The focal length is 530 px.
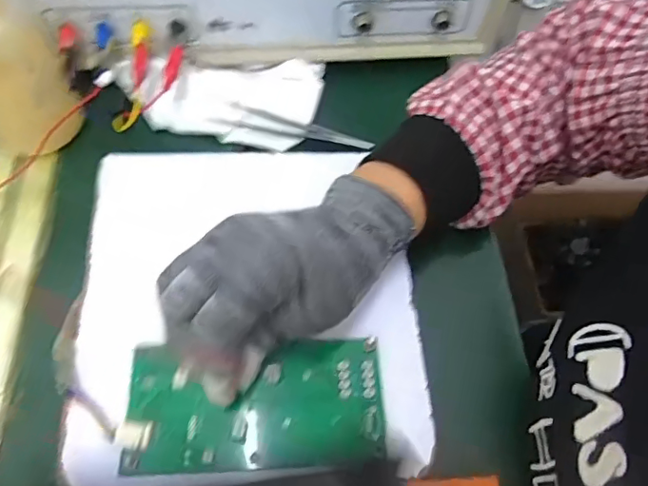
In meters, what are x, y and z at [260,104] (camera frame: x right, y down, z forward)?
(-0.046, -0.101, 0.389)

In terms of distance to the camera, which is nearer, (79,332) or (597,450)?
(597,450)

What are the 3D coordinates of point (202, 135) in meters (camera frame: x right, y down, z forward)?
(-0.088, -0.077, 0.385)

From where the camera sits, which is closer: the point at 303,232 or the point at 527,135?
the point at 303,232

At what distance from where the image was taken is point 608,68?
302 mm

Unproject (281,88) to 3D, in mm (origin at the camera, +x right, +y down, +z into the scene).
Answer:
(-32, -114, 394)

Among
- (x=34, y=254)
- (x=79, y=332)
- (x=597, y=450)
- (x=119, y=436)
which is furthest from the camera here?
(x=34, y=254)

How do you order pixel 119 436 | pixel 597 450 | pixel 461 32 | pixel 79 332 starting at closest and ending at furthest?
pixel 597 450, pixel 119 436, pixel 79 332, pixel 461 32

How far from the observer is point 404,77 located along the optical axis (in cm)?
41.5

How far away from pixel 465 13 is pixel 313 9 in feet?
0.374

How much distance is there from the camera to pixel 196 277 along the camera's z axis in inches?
9.98

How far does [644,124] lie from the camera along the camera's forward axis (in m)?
0.289

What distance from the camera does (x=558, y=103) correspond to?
0.334 m

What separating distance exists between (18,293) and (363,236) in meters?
0.214

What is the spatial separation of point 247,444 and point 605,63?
0.949 ft

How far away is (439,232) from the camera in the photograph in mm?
374

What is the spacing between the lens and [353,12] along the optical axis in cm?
38.5

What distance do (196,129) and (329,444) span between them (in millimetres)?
234

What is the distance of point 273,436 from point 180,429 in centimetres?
4.8

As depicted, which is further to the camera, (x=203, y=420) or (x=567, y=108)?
(x=567, y=108)

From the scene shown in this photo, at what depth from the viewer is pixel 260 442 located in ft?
0.916

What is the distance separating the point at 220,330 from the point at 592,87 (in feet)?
0.819

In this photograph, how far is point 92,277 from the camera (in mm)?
320
